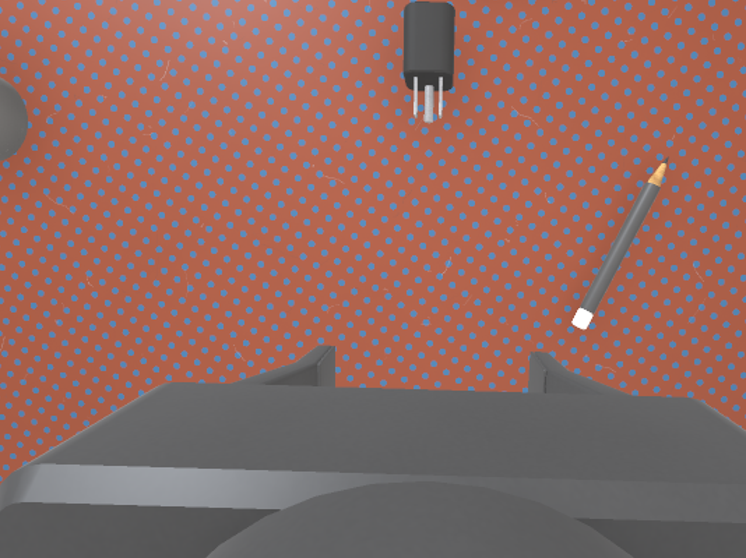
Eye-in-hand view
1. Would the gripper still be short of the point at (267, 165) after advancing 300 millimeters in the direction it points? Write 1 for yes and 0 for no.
0
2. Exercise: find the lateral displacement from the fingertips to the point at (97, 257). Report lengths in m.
Close to 0.197 meters to the left.
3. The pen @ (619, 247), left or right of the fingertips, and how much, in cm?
Just about 10.2 centimeters to the right.
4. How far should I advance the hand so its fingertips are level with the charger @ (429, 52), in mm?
Approx. 92 millimeters.
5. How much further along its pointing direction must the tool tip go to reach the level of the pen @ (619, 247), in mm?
110 millimeters or so.
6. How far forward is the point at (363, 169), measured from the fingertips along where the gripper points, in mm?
Around 122 millimeters to go.
